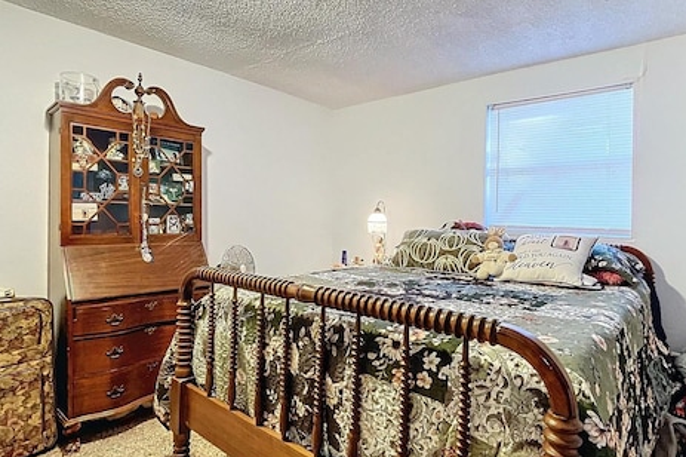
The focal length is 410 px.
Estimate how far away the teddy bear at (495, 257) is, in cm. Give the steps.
Edges: (503, 228), (474, 277)
Physical size ≈ 34.4 cm
Size in the image = √((503 - 474)² + (277 - 228)²) = 57 px
Distance from the camera = focal length · physical size / size in the image = 410 · 34.4 / 57 = 247.4 cm
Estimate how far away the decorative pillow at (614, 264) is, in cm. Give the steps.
Edges: (585, 266), (644, 266)
Physical size ≈ 33.3 cm
Size in the image = 644 - 585 = 59 px
Distance from the camera = focal length · physical size / size in the image = 410 · 33.3 / 59 = 231.4 cm
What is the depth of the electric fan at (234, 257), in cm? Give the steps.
Edges: (217, 265), (255, 265)
Physical size ≈ 28.5 cm
Size in the image = 255 - 217 = 38 px
Distance from the camera = focal length · physical size / size in the image = 410 · 28.5 / 38 = 307.5 cm
